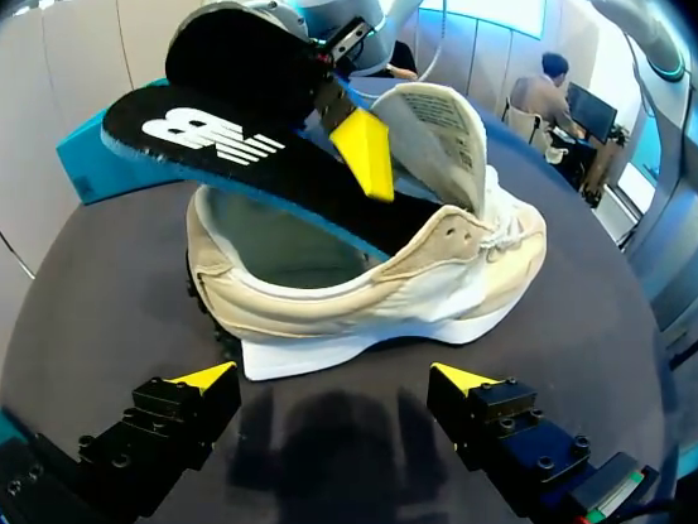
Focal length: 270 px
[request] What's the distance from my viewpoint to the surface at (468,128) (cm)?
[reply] about 10.1 centimeters
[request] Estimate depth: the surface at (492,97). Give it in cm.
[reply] about 166.3 centimeters
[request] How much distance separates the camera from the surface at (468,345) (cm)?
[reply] about 18.4 centimeters
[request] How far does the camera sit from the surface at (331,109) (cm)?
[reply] about 11.6 centimeters
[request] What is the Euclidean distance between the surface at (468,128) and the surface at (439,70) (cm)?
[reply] about 216.1 centimeters
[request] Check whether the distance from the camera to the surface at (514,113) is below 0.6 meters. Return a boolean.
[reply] false
